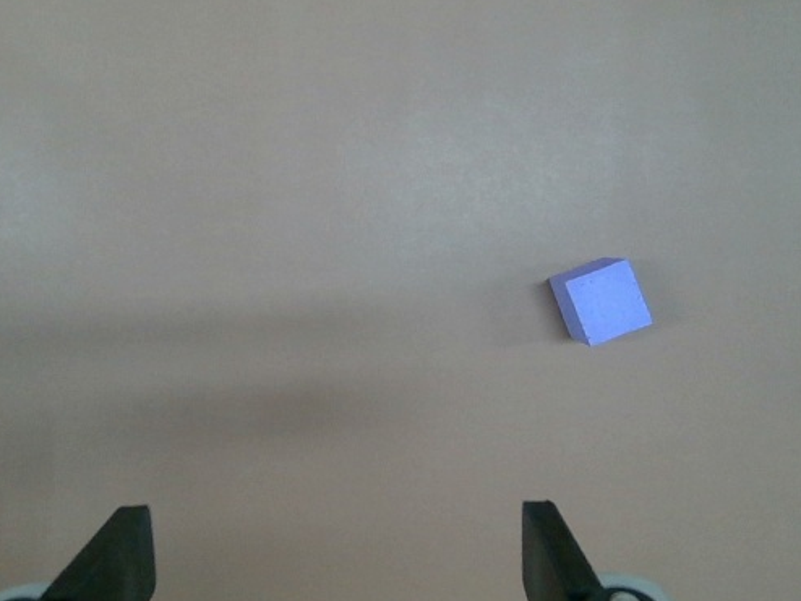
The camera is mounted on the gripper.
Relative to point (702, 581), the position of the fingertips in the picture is higher.
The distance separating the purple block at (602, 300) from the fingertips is 430 mm.
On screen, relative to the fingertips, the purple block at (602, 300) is higher.
